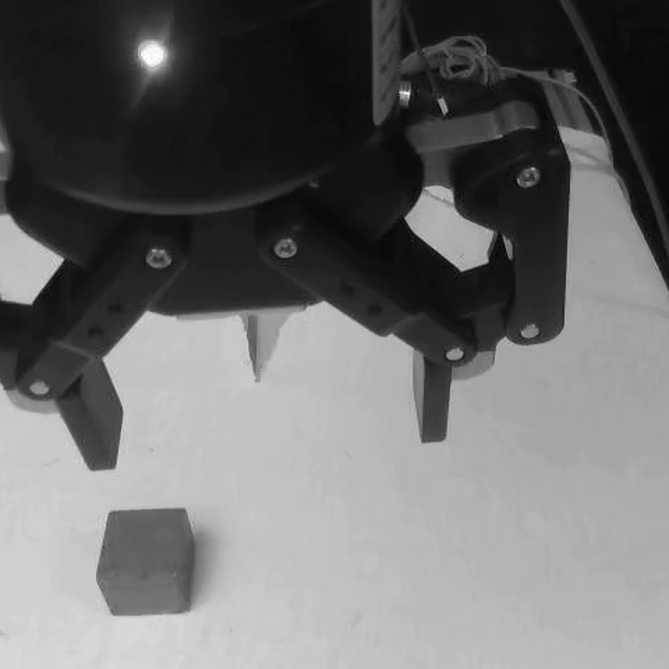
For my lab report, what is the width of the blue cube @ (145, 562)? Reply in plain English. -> Something like 6.5 centimetres.
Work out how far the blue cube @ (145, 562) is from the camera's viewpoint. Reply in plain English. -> Estimated at 52.7 centimetres.
